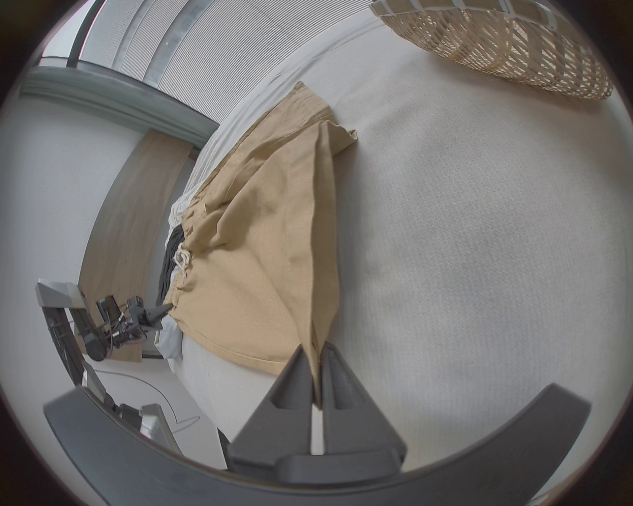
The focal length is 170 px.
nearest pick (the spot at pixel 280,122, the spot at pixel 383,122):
spot at pixel 383,122
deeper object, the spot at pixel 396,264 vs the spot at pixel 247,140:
spot at pixel 247,140
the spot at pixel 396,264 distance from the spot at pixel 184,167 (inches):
60
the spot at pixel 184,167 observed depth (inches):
40
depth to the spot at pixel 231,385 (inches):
7
